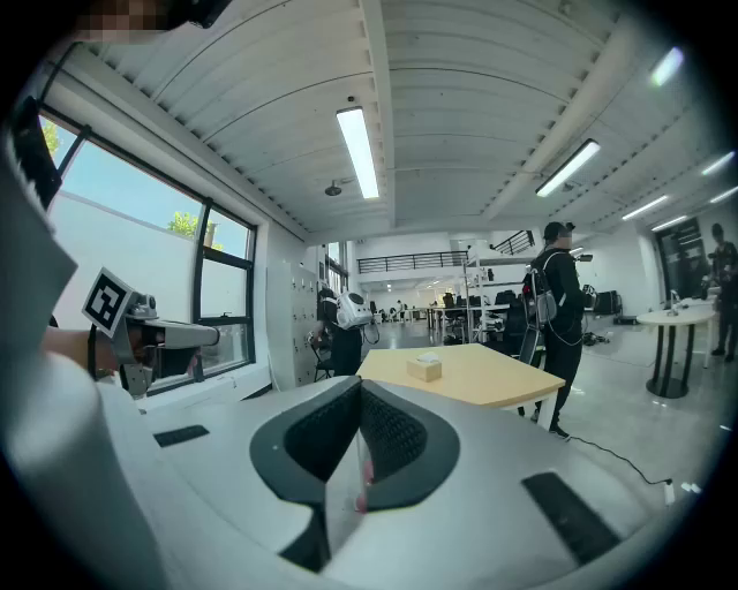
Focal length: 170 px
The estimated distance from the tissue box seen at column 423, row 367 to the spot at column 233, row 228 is 286.9 cm.
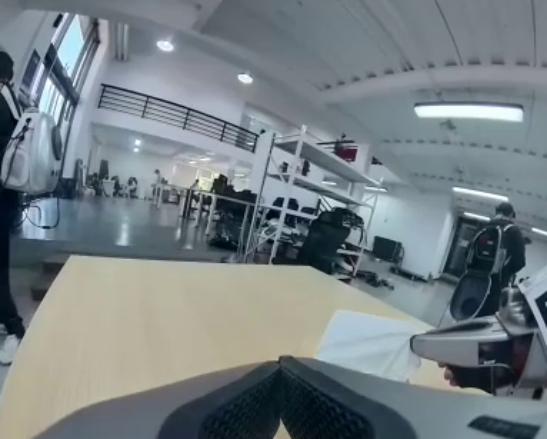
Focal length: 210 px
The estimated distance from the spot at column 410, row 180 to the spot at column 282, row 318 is 563.6 cm.
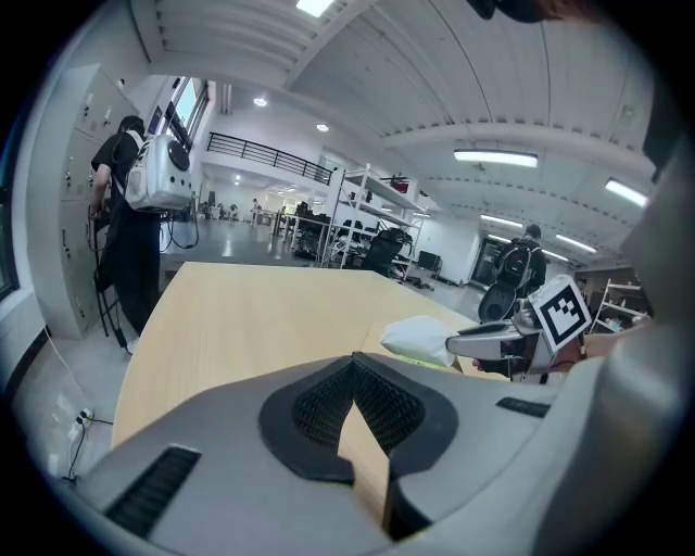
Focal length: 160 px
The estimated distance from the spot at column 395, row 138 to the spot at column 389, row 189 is 95.4 cm.
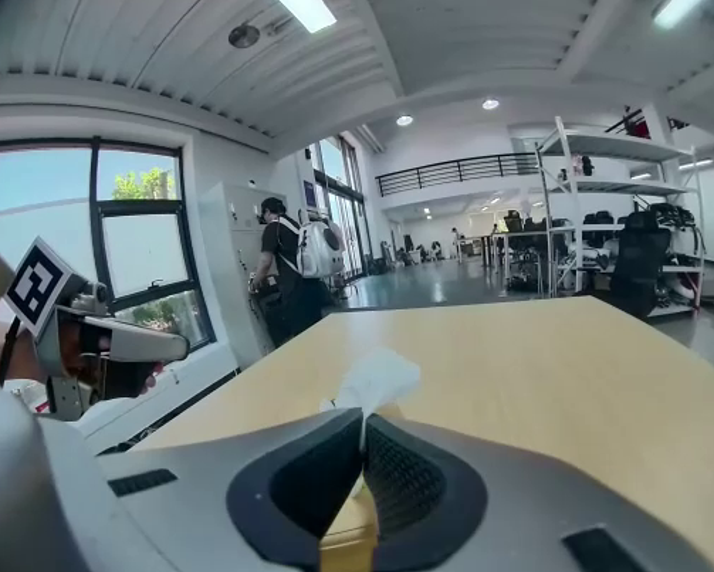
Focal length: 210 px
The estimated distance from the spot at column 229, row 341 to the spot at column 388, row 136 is 560.4 cm.
